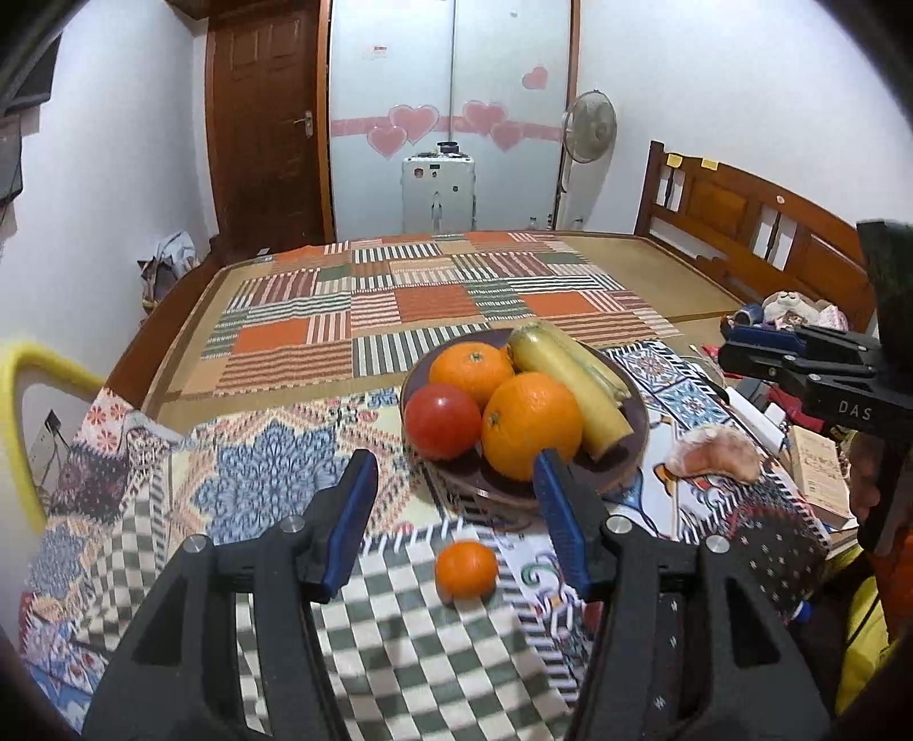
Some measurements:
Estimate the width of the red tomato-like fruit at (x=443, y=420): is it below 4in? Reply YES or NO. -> YES
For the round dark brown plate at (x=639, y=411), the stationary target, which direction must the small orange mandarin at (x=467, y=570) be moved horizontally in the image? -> right
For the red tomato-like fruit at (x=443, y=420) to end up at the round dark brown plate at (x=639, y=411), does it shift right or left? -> right
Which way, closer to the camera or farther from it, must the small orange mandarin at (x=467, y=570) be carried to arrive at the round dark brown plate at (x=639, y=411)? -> farther
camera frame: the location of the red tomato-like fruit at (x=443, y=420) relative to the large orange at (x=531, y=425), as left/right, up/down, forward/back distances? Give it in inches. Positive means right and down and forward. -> -2, 0, 1
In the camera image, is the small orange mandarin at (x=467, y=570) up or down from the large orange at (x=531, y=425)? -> down
